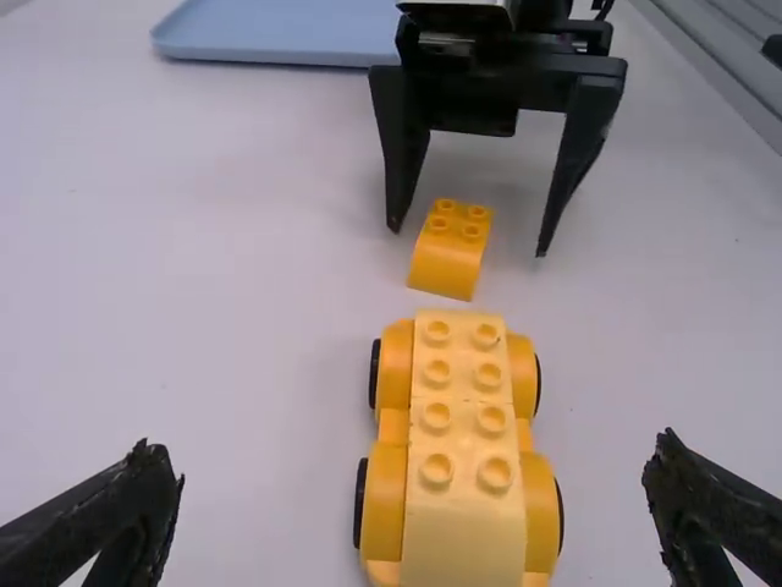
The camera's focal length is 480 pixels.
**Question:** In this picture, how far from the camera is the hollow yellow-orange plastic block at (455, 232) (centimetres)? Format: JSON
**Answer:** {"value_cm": 22.9}

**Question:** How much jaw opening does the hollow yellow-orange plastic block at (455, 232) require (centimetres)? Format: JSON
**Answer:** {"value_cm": 3.1}

